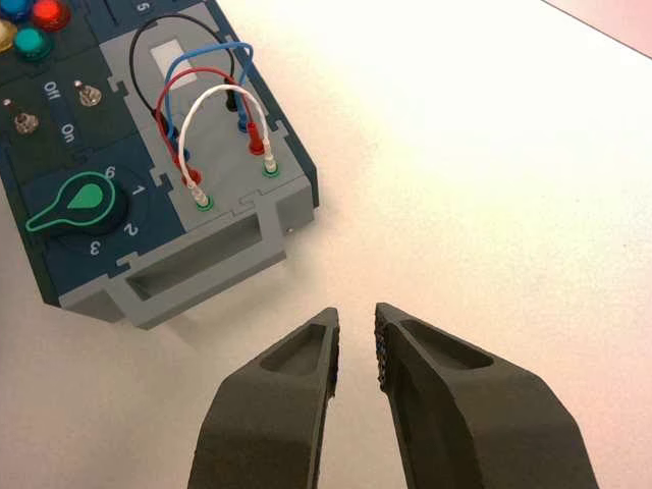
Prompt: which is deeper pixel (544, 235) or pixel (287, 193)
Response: Pixel (544, 235)

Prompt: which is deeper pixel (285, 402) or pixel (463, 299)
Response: Pixel (463, 299)

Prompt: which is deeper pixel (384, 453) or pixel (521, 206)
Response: Pixel (521, 206)

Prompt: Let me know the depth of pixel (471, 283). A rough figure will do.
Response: Roughly 39 cm

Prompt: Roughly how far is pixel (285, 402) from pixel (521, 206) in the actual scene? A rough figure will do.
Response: Roughly 40 cm

